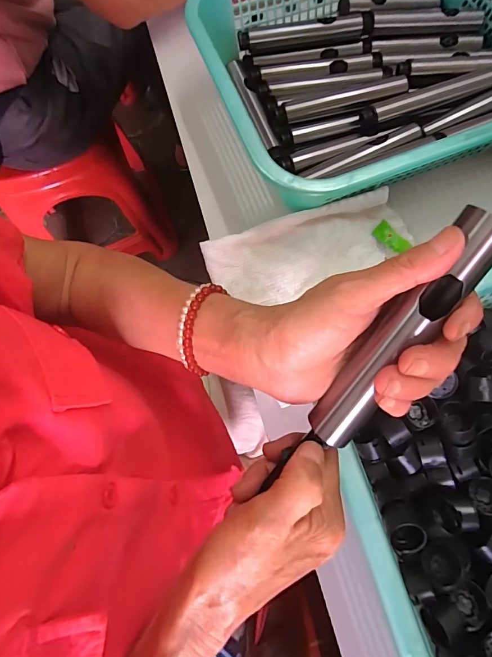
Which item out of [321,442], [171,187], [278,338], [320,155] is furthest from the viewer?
[171,187]

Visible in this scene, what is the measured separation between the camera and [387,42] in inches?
17.19

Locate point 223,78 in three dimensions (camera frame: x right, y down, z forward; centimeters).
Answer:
(-2.1, -24.1, 33.4)

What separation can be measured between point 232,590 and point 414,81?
51.0cm

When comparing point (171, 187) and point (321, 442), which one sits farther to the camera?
point (171, 187)

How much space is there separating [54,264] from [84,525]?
17.2cm

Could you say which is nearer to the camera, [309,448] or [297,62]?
[309,448]

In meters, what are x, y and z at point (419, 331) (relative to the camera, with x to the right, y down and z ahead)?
(0.085, -0.001, 0.184)

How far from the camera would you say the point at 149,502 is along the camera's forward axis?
29.1cm

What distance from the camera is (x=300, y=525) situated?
0.209m

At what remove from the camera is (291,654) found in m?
0.505

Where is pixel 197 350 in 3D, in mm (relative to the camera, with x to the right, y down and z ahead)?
(-28, 10, 242)

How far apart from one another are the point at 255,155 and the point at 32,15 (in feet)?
1.476

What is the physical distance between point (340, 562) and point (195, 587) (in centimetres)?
20.2

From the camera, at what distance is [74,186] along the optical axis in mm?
801

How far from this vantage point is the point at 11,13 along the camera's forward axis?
45.9 centimetres

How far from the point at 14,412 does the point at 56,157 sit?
635mm

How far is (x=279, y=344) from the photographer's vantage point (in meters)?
0.192

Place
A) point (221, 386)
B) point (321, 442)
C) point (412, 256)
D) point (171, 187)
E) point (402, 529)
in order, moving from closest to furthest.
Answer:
point (412, 256), point (321, 442), point (402, 529), point (221, 386), point (171, 187)

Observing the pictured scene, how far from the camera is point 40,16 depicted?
1.608ft

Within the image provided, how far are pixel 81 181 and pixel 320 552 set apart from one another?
822 millimetres

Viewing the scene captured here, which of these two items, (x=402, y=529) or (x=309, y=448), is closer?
(x=309, y=448)

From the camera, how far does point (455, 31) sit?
42.6 cm
